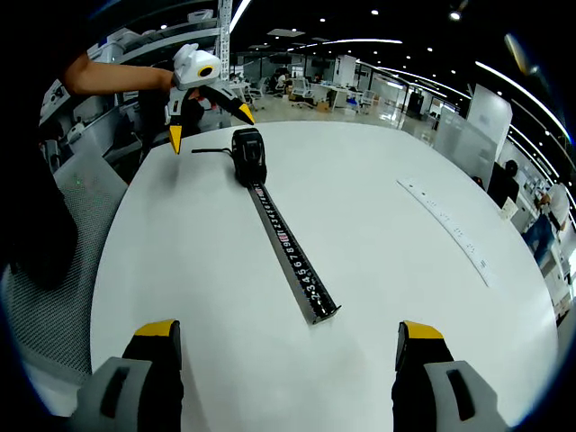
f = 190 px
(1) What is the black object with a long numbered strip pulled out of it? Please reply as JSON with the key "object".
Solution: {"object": "tape measure"}
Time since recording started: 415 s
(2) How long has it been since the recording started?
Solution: It has been 415 seconds since the recording started.
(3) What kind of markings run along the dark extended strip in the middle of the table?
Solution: White numbers and graduation lines
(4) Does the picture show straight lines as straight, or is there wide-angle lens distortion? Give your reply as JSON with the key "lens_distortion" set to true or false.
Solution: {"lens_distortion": true}
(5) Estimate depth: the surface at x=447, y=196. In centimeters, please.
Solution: 33.5 cm.
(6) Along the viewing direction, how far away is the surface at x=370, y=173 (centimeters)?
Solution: 36.0 cm.
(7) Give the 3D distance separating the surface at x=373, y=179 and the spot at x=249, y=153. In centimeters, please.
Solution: 23.7 cm.
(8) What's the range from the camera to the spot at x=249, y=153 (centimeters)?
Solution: 27.1 cm.
